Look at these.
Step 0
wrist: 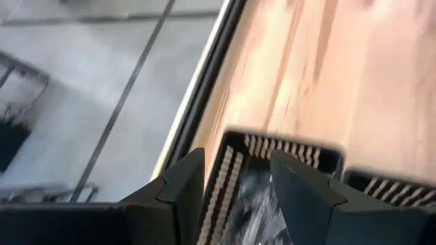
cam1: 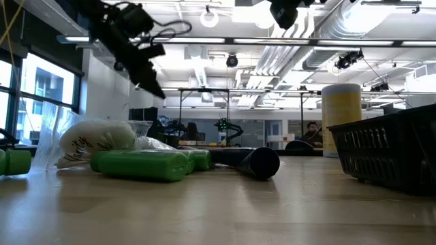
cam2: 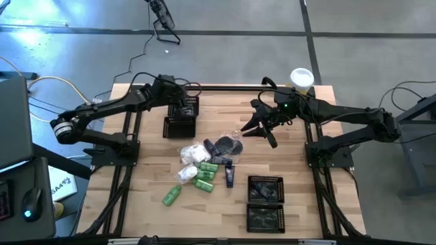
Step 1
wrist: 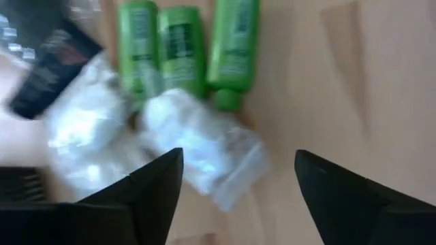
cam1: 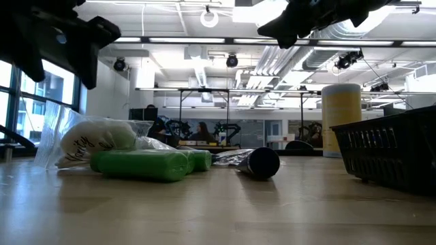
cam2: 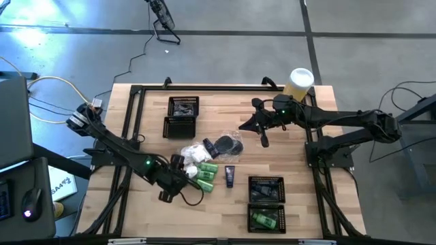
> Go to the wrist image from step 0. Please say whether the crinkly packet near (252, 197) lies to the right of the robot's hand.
yes
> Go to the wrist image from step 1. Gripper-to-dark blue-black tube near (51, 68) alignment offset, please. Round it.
0.17 m left / 0.03 m up
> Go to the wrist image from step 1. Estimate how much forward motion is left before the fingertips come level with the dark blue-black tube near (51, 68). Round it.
0.12 m
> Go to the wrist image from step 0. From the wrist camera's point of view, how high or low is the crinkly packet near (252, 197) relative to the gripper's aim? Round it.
0.09 m down
